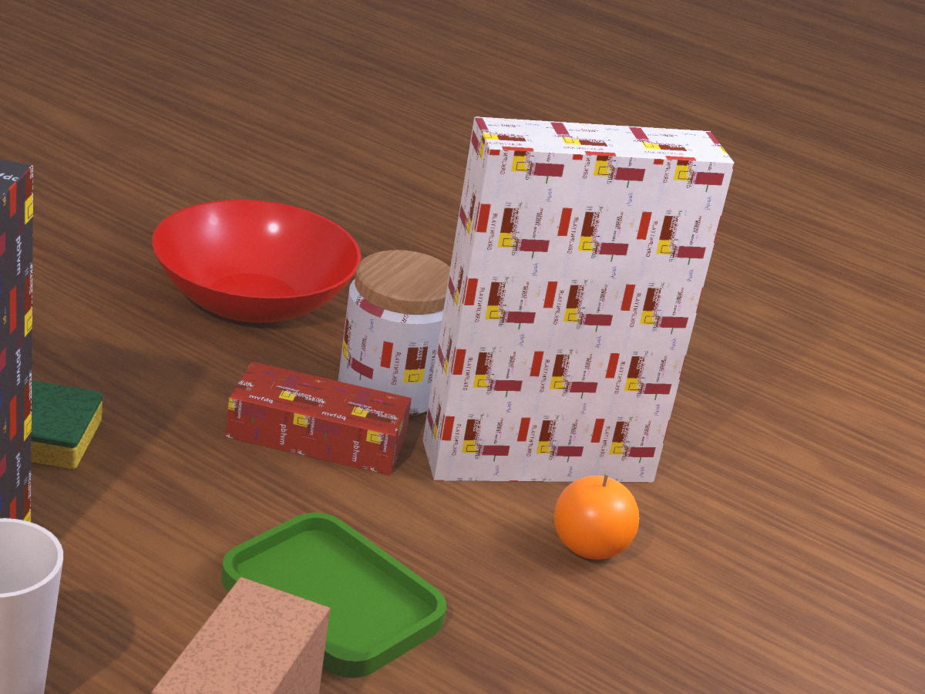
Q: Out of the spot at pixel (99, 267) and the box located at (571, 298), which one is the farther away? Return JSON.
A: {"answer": "spot at pixel (99, 267)"}
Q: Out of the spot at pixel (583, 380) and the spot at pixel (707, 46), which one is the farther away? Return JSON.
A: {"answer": "spot at pixel (707, 46)"}
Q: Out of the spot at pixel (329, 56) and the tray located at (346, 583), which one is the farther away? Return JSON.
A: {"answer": "spot at pixel (329, 56)"}
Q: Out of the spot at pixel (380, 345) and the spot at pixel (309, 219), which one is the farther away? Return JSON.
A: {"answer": "spot at pixel (309, 219)"}
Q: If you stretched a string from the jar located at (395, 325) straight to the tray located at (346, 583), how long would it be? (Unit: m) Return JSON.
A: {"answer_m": 0.23}
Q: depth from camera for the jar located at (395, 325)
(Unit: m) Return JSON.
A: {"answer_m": 1.23}
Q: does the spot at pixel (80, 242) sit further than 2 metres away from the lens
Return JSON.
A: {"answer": false}
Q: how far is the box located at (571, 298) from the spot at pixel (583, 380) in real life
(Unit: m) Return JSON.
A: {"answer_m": 0.07}
